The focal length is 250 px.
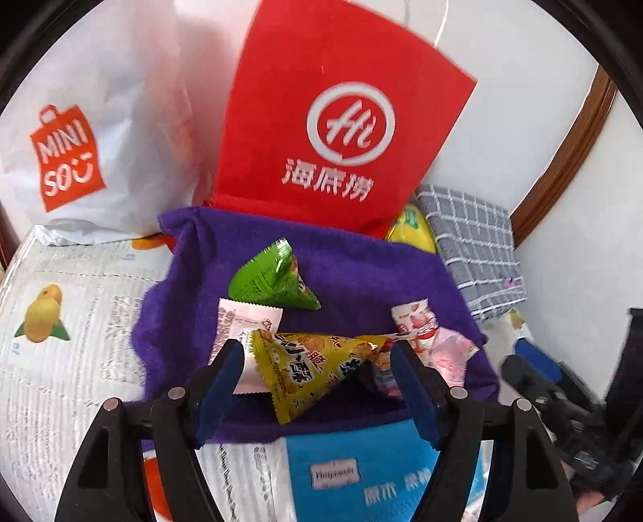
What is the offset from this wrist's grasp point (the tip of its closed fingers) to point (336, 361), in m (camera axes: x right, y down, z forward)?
(0.013, 0.019, 0.022)

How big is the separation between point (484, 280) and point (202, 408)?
1.398ft

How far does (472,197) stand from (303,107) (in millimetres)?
393

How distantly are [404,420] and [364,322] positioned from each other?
12.1 cm

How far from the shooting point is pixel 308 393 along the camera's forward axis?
0.154 m

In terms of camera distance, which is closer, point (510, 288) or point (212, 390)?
point (212, 390)

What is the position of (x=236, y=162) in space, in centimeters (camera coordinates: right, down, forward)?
(-7.6, -11.0, 20.7)

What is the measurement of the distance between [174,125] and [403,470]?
0.315 meters

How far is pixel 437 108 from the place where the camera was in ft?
0.601

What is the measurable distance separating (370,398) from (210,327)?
0.148 m

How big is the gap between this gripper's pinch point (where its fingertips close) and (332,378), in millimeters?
40

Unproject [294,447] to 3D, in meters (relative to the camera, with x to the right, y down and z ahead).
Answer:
(-0.012, 0.087, 0.106)

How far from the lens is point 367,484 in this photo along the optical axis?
0.098 m

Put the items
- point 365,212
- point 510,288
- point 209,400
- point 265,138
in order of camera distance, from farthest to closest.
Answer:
point 510,288
point 365,212
point 265,138
point 209,400

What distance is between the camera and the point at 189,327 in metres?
0.175

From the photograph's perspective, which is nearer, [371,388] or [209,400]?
[209,400]

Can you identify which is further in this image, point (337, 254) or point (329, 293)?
point (337, 254)

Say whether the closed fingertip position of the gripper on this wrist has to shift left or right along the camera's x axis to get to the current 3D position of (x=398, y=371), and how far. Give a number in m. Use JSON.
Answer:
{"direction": "right", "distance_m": 0.036}

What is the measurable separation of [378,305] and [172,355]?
8.34 inches

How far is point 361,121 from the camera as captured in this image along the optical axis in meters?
0.191

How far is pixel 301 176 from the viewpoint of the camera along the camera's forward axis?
0.232m

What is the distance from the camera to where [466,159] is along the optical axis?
357mm

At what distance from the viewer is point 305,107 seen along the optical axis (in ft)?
0.572

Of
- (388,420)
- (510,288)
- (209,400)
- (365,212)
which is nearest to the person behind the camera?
(209,400)

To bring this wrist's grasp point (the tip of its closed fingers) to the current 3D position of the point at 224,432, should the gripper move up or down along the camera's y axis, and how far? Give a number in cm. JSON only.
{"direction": "down", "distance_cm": 5.4}

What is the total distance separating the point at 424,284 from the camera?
1.009 feet

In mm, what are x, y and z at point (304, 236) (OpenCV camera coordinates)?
(-14, -47, 270)
